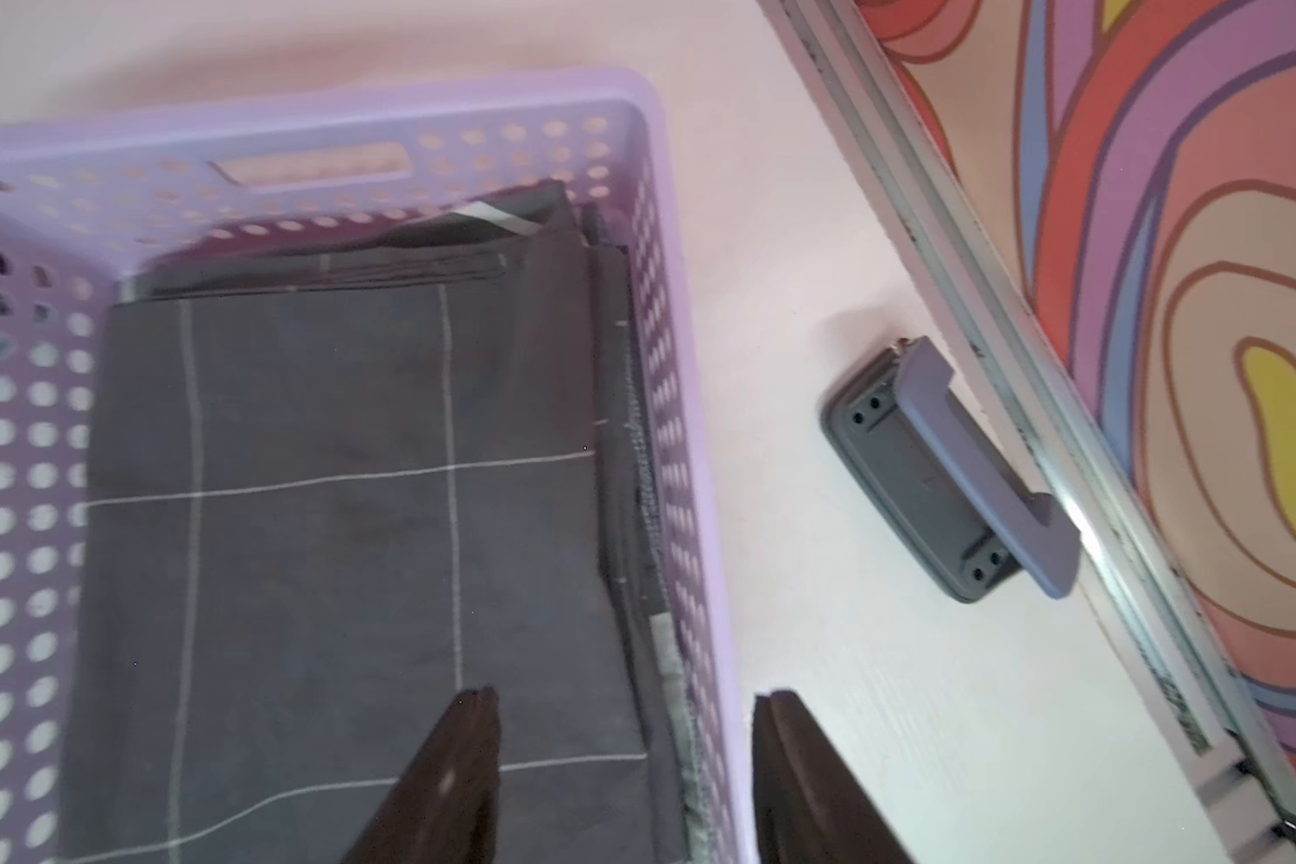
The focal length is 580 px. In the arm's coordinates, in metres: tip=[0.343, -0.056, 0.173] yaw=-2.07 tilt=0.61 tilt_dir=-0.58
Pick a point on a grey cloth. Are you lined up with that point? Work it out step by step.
Grey cloth: at (340, 559)
Spot straight below the gripper: (626, 588)
Error right in the picture ≈ -0.107 m
Error up in the picture ≈ 0.010 m
Picture right, in the arm's axes = (cos(yaw), sin(yaw)) = (cos(-2.07), sin(-2.07)) = (-0.479, -0.878)
Picture up, in the arm's axes = (-sin(yaw), cos(yaw)) = (0.878, -0.479)
Move = error right × picture right + error up × picture up = -0.107 × (-0.479, -0.878) + 0.010 × (0.878, -0.479) = (0.060, 0.089) m
Goal = tip + move = (0.343, -0.056) + (0.060, 0.089) = (0.403, 0.033) m
Length of the move = √(0.060² + 0.089²) = 0.107 m
Lined up (within 0.02 m)? 0.107 ≥ 0.02, so no
